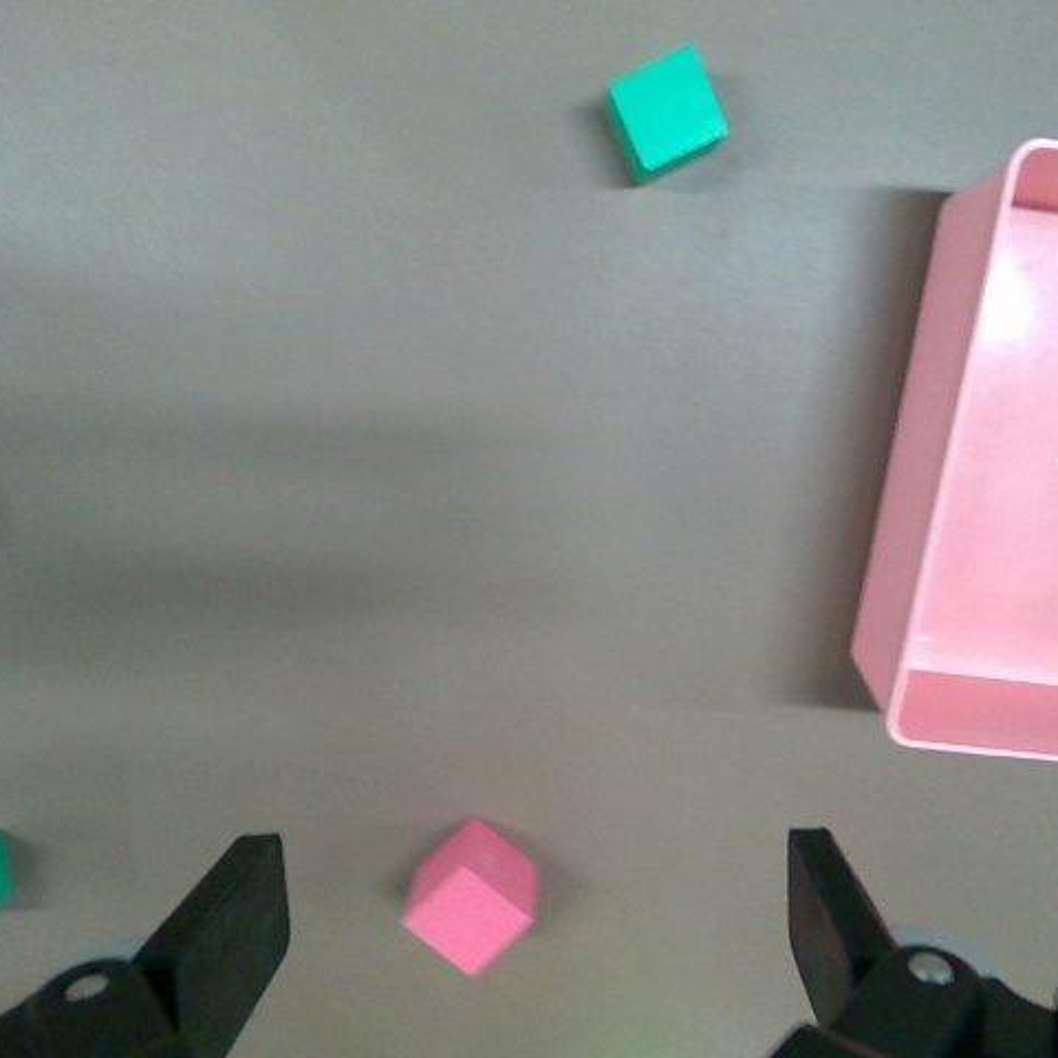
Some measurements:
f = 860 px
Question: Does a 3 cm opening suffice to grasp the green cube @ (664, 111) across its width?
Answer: No.

